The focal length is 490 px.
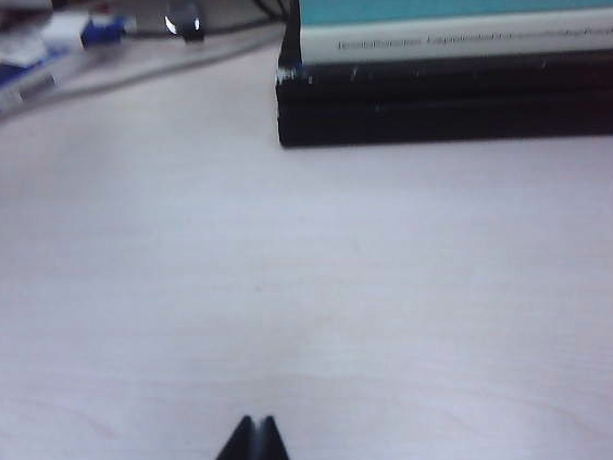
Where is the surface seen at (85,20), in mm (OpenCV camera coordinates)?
(-239, -227, 535)

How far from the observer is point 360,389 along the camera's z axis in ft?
0.726

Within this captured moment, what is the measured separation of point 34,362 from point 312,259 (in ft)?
0.501

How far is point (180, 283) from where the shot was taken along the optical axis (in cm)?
28.0

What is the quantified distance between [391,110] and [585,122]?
136mm

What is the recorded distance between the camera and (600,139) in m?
0.356

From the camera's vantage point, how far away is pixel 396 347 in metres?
0.237

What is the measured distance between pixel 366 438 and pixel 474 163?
0.703ft

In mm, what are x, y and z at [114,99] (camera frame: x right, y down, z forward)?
(-182, -124, 469)

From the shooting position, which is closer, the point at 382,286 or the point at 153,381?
the point at 153,381

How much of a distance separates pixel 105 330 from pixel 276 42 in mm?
389

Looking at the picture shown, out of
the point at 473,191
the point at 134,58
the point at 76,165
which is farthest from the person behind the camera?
the point at 134,58

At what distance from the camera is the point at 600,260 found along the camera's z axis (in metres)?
0.269

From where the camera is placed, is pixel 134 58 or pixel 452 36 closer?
pixel 452 36

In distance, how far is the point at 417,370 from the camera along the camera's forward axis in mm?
227

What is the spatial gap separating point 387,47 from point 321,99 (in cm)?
6.0

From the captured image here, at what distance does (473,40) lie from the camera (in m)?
0.354

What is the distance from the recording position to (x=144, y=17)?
1.947 feet

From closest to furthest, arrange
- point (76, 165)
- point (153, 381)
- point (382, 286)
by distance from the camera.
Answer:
point (153, 381) < point (382, 286) < point (76, 165)

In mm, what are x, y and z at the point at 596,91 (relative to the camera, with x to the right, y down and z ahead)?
(200, -95, 345)

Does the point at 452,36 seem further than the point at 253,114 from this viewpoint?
No

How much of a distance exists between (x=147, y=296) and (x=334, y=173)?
0.502 feet

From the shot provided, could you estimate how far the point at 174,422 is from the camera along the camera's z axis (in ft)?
0.710
